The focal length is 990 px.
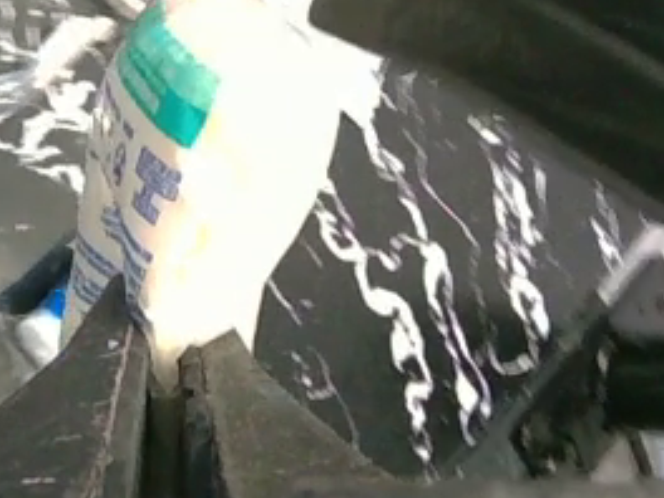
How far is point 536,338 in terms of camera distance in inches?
24.04

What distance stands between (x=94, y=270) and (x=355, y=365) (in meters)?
0.37

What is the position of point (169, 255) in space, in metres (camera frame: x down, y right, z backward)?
(0.001, -0.020, -0.118)

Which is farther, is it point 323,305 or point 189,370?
point 323,305

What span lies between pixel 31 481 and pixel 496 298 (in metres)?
0.52

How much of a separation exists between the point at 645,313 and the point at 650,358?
6.3cm

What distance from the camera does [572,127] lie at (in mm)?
167

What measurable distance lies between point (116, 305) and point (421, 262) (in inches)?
16.29

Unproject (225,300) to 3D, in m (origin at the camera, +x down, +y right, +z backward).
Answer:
(0.006, -0.013, -0.122)

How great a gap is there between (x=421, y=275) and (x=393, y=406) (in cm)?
6.9

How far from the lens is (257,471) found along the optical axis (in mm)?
79

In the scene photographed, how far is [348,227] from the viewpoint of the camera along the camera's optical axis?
49.3 centimetres

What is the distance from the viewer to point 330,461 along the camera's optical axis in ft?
0.28

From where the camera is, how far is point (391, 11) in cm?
15.8

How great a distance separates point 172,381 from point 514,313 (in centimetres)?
49.5

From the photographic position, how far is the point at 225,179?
0.12 meters

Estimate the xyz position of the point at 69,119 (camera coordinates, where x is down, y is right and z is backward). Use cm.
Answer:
(-5.1, -10.3, -37.6)

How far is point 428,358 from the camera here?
53.9 centimetres

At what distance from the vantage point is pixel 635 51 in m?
0.16

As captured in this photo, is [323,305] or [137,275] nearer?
[137,275]
